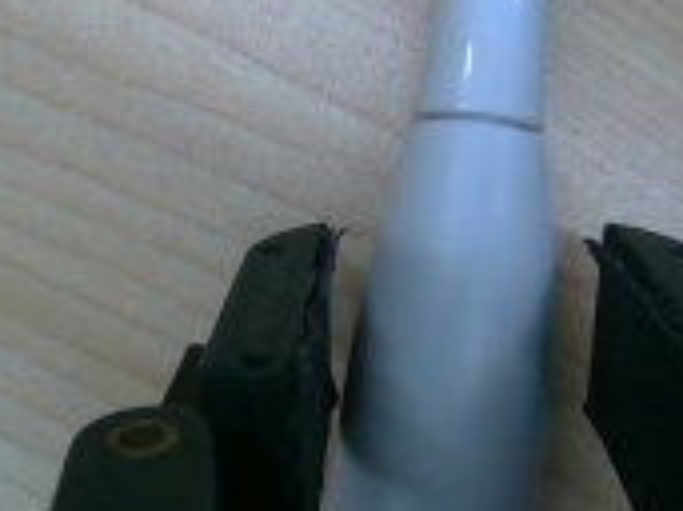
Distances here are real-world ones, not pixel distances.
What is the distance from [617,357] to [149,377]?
0.064 metres

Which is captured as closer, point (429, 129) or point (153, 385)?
point (429, 129)

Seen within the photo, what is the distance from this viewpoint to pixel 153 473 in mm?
65

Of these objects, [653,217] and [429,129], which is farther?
[653,217]

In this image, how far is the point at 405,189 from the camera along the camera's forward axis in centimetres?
8.8

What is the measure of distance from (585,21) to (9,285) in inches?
3.39

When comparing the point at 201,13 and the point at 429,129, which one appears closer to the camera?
the point at 429,129

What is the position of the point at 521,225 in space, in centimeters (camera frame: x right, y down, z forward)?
(1.8, -0.3, 8.5)

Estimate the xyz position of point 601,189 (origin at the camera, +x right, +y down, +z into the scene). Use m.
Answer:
(0.035, -0.009, 0.114)

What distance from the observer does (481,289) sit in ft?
0.276

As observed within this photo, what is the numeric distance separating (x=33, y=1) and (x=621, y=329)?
0.090m

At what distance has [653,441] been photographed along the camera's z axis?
80 mm

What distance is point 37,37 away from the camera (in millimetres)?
121

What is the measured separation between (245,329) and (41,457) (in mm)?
59

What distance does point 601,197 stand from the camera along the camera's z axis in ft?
0.374

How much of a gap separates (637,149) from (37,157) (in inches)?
3.21

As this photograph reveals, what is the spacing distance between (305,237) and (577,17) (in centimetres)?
5.1

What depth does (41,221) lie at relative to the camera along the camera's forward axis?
122 mm

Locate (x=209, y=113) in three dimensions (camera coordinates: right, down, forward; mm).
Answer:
(-18, -19, 119)

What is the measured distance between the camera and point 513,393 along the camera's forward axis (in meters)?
0.085

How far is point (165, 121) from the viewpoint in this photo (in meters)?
0.120
